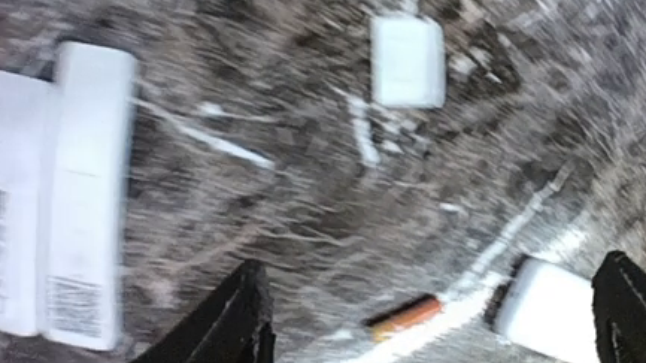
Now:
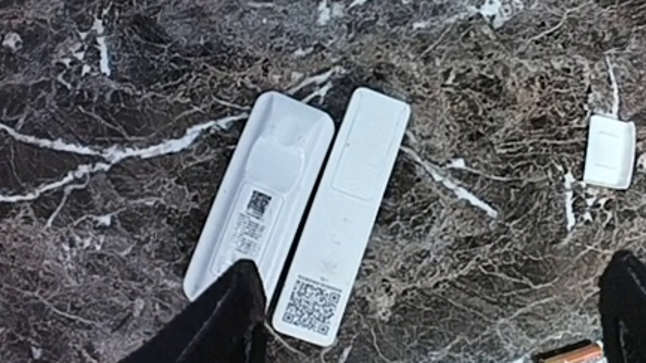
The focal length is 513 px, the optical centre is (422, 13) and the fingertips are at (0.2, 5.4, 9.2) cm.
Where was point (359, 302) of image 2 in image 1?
[134, 292]
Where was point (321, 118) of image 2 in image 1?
[37, 89]
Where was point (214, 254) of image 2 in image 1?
out of view
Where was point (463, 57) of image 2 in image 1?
out of view
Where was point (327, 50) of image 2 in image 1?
[48, 6]
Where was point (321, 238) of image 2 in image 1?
[63, 229]
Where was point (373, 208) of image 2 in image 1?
[111, 183]
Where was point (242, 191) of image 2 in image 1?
out of view
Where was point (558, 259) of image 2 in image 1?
[362, 205]
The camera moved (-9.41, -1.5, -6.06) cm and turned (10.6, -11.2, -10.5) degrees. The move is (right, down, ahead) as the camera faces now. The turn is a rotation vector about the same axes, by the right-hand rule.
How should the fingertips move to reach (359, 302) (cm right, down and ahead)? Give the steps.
In image 1: (134, 292)
Lens distortion: too large to triangulate
Depth ≈ 26.5 cm
Right of the camera ≈ -3.7 cm
Down from the camera ≈ 16.8 cm
From the fingertips = (right, down, depth) - fingertips = (-3.7, 16.8, 26.5) - (0.2, 5.4, 9.2) = (-3.9, 11.4, 17.3) cm
Between the fingers? no
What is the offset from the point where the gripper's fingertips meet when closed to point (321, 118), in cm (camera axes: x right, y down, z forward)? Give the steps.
In image 1: (37, 89)
Lens distortion: too large to triangulate
Depth ≈ 28.3 cm
Right of the camera ≈ -5.8 cm
Down from the camera ≈ 5.9 cm
From the fingertips = (right, down, depth) - fingertips = (-5.8, 5.9, 28.3) - (0.2, 5.4, 9.2) = (-6.0, 0.5, 19.1) cm
Between the fingers? no
